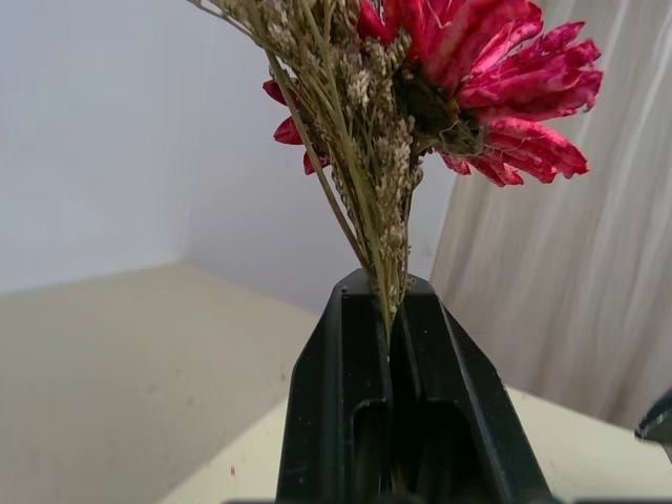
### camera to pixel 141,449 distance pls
It's 33.9 centimetres away.

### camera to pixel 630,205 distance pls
It's 80.6 centimetres away.

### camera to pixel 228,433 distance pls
It's 38.3 centimetres away.

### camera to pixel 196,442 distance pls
It's 36.2 centimetres away.

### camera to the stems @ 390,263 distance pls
It's 7.6 centimetres away.

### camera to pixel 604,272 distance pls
It's 83.7 centimetres away.

